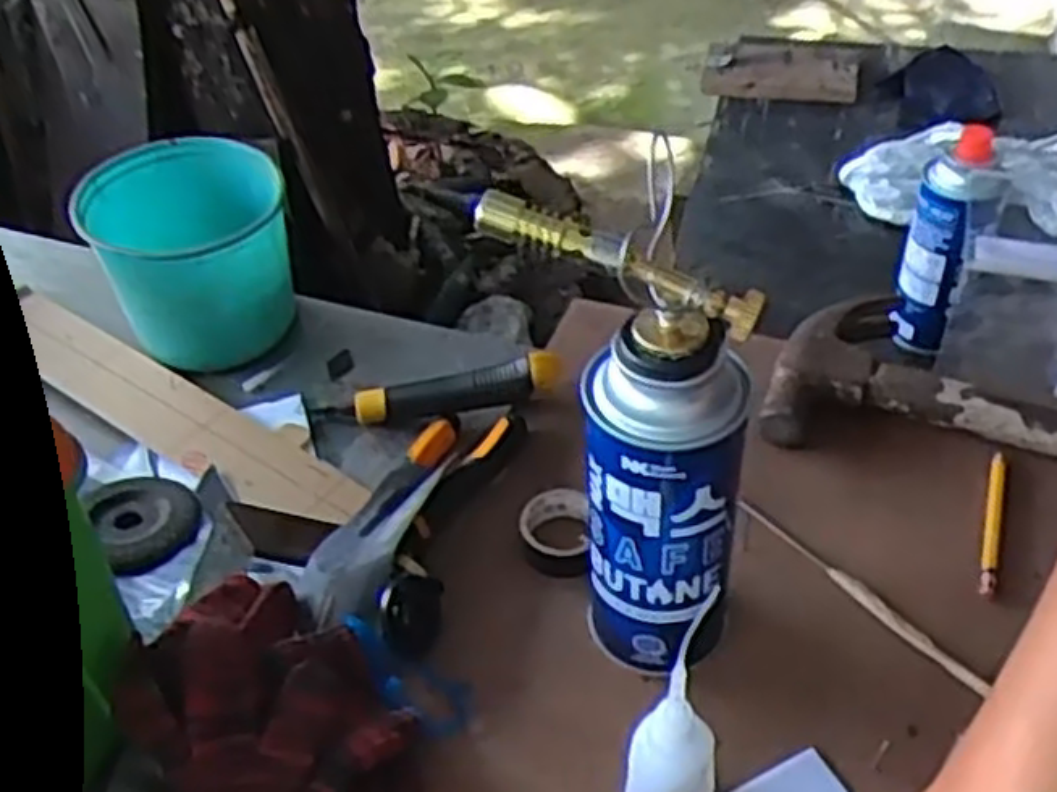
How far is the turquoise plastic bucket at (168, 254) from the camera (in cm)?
72.4
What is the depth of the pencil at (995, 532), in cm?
56.7
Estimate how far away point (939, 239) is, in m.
0.875
